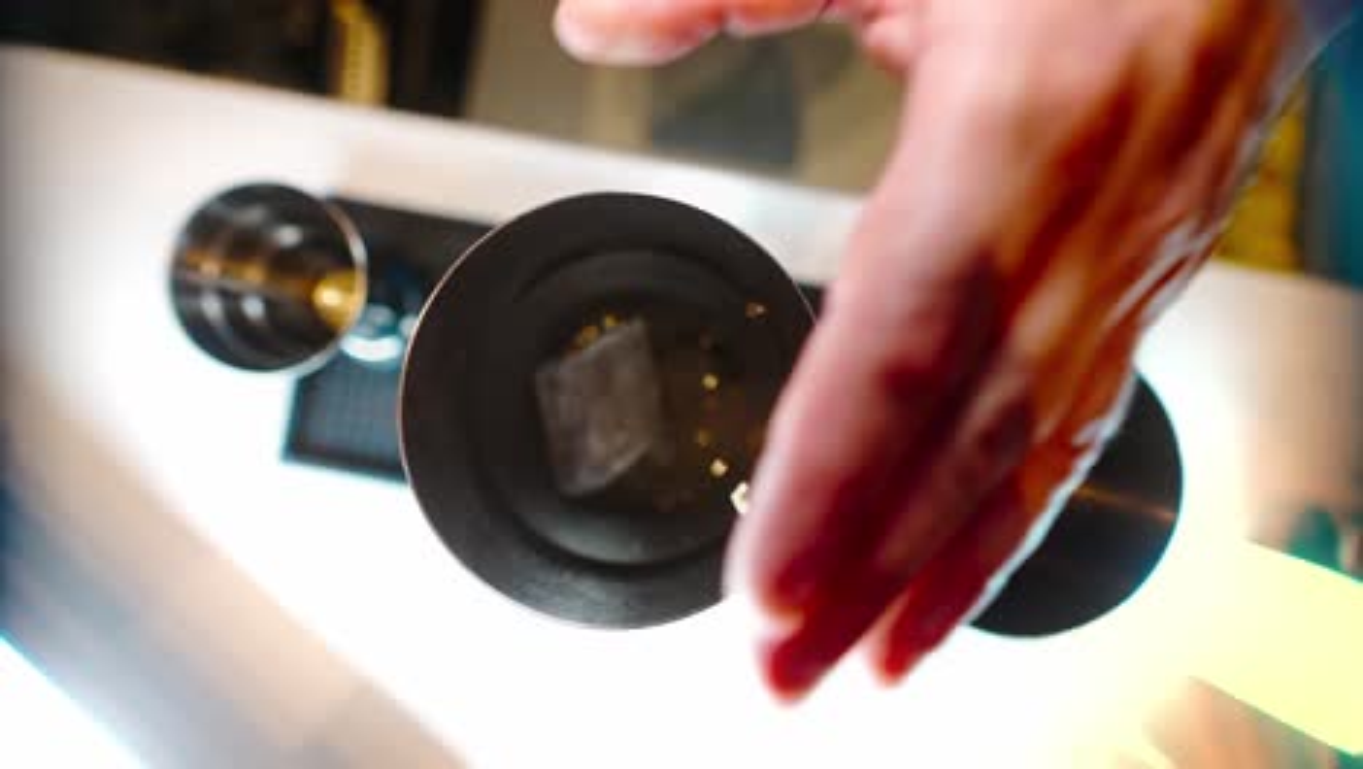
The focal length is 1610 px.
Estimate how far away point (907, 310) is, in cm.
34.6
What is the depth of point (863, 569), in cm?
36.5
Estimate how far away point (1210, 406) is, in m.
0.47
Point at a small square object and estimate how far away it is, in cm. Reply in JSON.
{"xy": [601, 409], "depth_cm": 43.0}
